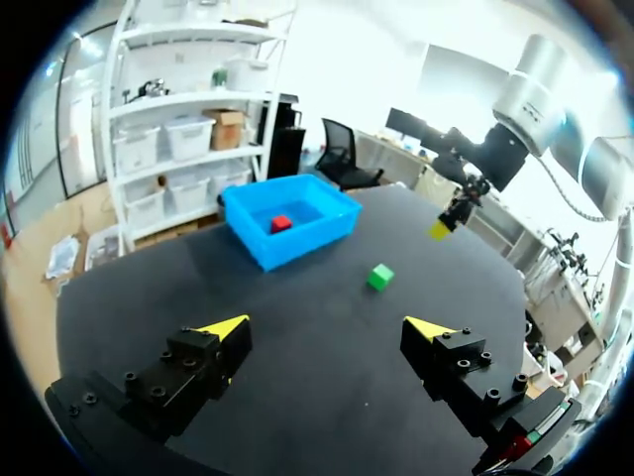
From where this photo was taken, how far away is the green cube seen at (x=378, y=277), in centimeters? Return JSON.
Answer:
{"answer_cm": 34.0}
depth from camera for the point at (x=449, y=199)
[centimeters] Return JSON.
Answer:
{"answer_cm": 161.1}
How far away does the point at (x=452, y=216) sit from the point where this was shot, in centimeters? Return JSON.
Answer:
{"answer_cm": 23.2}
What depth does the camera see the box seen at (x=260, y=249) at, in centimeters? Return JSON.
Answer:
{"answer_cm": 30.3}
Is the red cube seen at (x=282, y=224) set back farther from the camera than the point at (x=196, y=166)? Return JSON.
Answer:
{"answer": false}
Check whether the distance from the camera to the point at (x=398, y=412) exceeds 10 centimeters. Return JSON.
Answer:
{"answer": true}
